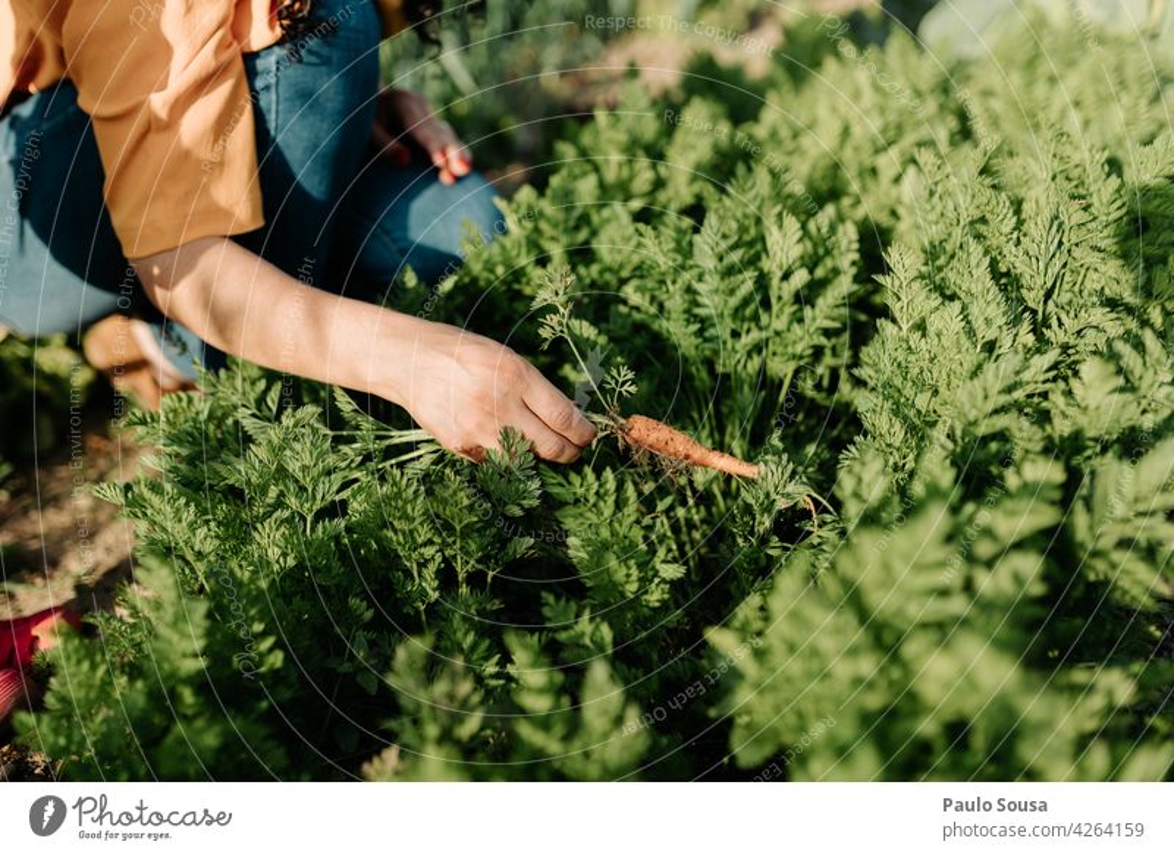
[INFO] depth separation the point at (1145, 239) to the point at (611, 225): 0.119 m
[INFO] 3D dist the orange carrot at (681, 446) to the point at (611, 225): 0.186 m
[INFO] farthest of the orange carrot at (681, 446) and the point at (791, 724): the orange carrot at (681, 446)
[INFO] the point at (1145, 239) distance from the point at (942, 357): 0.159 m
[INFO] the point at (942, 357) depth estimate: 0.665 m
